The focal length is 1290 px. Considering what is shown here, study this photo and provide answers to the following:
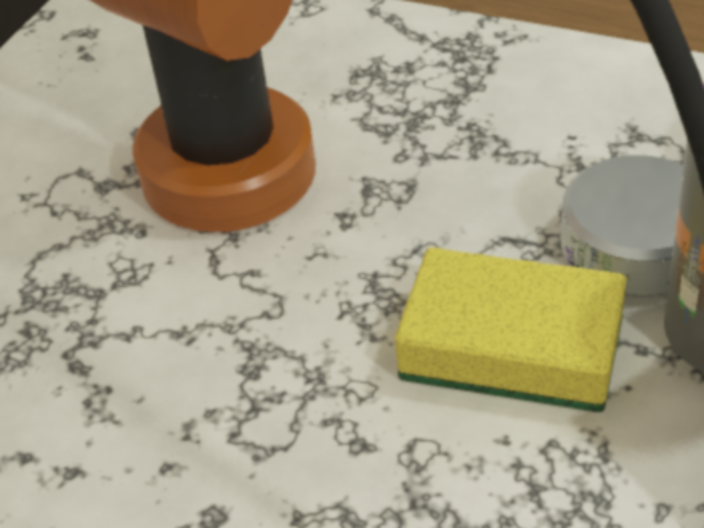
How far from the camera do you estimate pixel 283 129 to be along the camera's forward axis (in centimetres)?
76.1

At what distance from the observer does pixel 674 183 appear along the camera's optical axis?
0.699 metres

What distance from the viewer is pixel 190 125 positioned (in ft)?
2.379

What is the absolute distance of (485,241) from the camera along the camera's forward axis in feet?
2.394

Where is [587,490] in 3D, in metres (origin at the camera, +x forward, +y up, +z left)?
(0.603, -0.107, -0.111)

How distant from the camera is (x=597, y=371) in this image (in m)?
0.614

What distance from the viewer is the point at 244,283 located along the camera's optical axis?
2.369 ft

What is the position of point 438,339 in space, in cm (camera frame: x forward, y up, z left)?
(63.6, -3.7, -4.3)

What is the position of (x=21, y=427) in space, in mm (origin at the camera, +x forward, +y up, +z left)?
(662, -82, 165)

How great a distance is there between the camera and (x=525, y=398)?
0.642 meters

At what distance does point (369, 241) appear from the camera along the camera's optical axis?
0.738m

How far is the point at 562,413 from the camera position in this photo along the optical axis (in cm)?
63.7
